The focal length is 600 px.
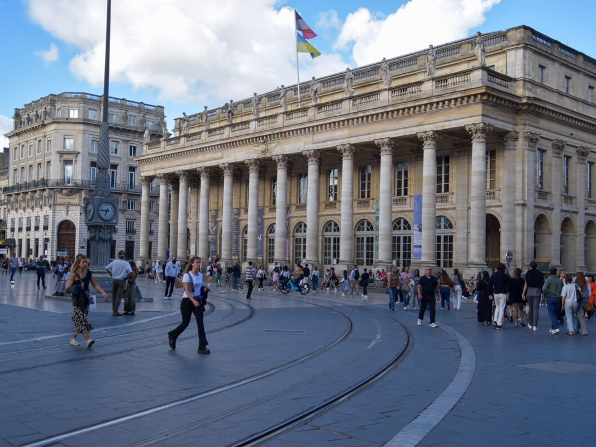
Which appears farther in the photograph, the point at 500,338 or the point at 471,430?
the point at 500,338

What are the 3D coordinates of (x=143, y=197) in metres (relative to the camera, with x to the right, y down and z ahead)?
(-14.80, -2.48, 57.12)

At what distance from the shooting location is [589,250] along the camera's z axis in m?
39.6

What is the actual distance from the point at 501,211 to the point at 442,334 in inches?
869

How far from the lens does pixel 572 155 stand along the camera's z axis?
125ft

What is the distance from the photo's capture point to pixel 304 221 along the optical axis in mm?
46388

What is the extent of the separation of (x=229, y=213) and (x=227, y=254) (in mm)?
3363

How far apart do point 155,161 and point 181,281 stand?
46748 mm

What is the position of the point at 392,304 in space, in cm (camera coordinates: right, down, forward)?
(354, 305, 2256)

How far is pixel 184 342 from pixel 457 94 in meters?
25.6

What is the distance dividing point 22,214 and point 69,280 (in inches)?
2857

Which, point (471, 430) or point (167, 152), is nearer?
point (471, 430)

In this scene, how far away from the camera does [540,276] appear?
16.2m

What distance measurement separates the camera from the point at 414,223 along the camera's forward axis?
36.1 metres

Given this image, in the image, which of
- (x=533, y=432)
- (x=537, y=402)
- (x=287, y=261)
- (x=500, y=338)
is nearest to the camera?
(x=533, y=432)

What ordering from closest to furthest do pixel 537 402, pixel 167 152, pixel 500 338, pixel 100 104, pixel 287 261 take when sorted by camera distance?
pixel 537 402 < pixel 500 338 < pixel 287 261 < pixel 167 152 < pixel 100 104

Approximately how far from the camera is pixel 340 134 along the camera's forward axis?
40.0m

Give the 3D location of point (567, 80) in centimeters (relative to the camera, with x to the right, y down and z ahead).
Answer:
(1750, -928, 3928)

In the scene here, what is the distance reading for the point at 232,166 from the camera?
159 feet

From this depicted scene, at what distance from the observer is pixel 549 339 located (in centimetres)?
1427

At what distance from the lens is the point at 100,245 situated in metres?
21.4

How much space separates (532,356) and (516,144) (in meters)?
25.8

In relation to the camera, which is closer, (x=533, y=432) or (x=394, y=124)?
(x=533, y=432)
